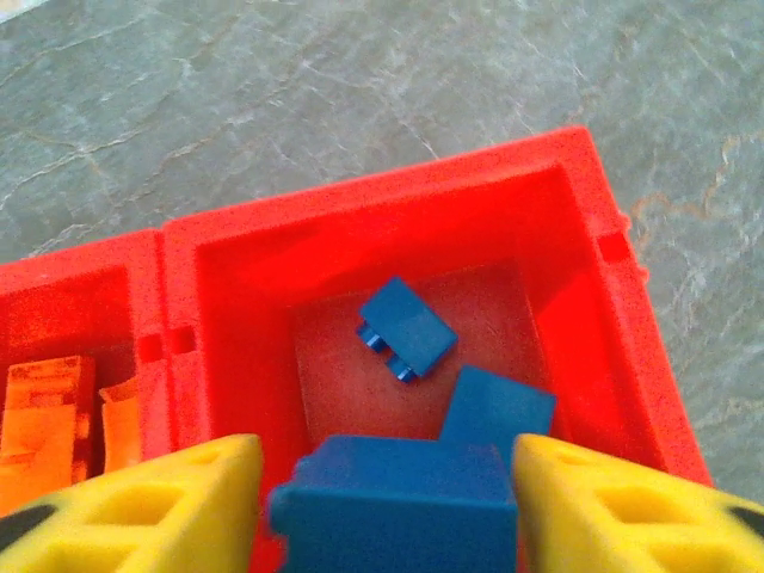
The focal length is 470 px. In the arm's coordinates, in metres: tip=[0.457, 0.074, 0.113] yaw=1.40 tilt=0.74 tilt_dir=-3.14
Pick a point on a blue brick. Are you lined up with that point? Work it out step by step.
Blue brick: at (394, 531)
Going straight down, the gripper lands at: (388, 458)
Error right in the image: about 0.004 m
Error up in the image: about -0.010 m
Image right, in the arm's axes = (cos(yaw), sin(yaw)) = (cos(1.40), sin(1.40)) = (0.170, 0.985)
Image up, in the arm's axes = (-sin(yaw), cos(yaw)) = (-0.985, 0.170)
Move = error right * image right + error up * image up = 0.004 * (0.170, 0.985) + (-0.010) * (-0.985, 0.170) = (0.011, 0.002) m
Target = tip + move = (0.457, 0.074) + (0.011, 0.002) = (0.468, 0.076) m
Distance to move = sqrt(0.011^2 + 0.002^2) = 0.011 m
Lined up (within 0.02 m)? 0.011 < 0.02, so yes
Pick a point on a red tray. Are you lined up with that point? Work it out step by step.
Red tray: at (573, 179)
Going straight down, the gripper lands at: (388, 458)
Error right in the image: about 0.045 m
Error up in the image: about 0.066 m
Image right, in the arm's axes = (cos(yaw), sin(yaw)) = (cos(1.40), sin(1.40)) = (0.170, 0.985)
Image up, in the arm's axes = (-sin(yaw), cos(yaw)) = (-0.985, 0.170)
Move = error right * image right + error up * image up = 0.045 * (0.170, 0.985) + 0.066 * (-0.985, 0.170) = (-0.057, 0.056) m
Target = tip + move = (0.457, 0.074) + (-0.057, 0.056) = (0.400, 0.130) m
Distance to move = sqrt((-0.057)^2 + 0.056^2) = 0.080 m
Lined up (within 0.02 m)? 0.080 >= 0.02, so no
